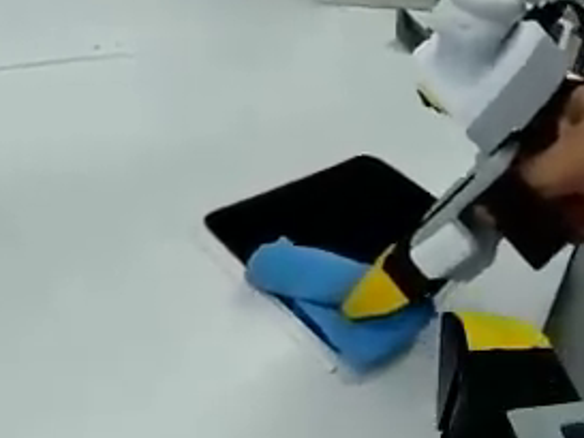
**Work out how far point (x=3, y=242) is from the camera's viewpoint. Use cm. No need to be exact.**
26 centimeters.

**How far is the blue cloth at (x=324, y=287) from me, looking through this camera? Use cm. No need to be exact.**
28 centimeters.

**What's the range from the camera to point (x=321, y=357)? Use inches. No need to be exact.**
11 inches.

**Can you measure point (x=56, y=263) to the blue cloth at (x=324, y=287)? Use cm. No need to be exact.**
17 centimeters.

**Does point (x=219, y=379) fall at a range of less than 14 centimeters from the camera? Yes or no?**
No.

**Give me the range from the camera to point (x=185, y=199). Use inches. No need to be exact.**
14 inches.

